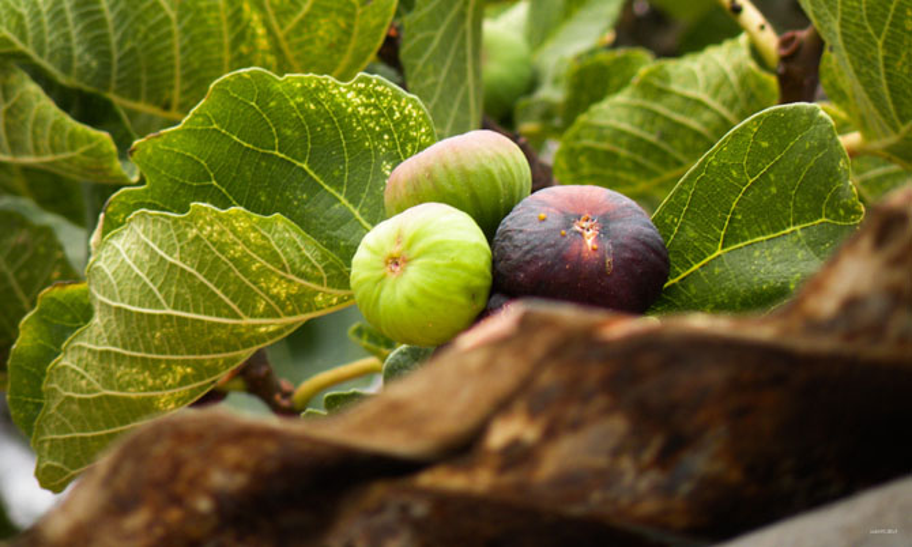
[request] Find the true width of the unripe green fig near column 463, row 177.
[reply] I'd estimate 4.3 cm.
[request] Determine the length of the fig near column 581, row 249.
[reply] 4.9 cm or so.
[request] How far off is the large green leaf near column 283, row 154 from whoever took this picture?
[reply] Its depth is about 44.2 cm.
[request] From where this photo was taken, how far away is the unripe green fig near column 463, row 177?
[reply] Looks like 40.3 cm.
